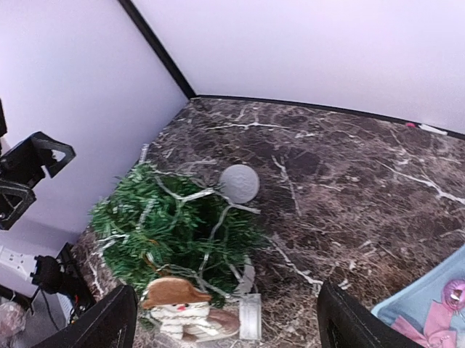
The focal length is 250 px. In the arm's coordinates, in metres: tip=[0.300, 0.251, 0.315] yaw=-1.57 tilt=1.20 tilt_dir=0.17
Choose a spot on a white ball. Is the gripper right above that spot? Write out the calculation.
White ball: at (240, 180)
Spot straight below the gripper: (310, 332)
Gap right in the picture ≈ -0.036 m
Gap up in the picture ≈ 0.169 m
Picture right, in the arm's axes = (cos(yaw), sin(yaw)) = (cos(-1.57), sin(-1.57)) = (0.001, -1.000)
Picture up, in the arm's axes = (-sin(yaw), cos(yaw)) = (1.000, 0.001)
Move = gap right * picture right + gap up * picture up = -0.036 * (0.001, -1.000) + 0.169 * (1.000, 0.001) = (0.169, 0.036) m
New position = tip + move = (0.300, 0.251) + (0.169, 0.036) = (0.469, 0.287) m
Length of the move = sqrt(0.169^2 + 0.036^2) = 0.173 m
Lined up (within 0.02 m)? 0.173 >= 0.02, so no
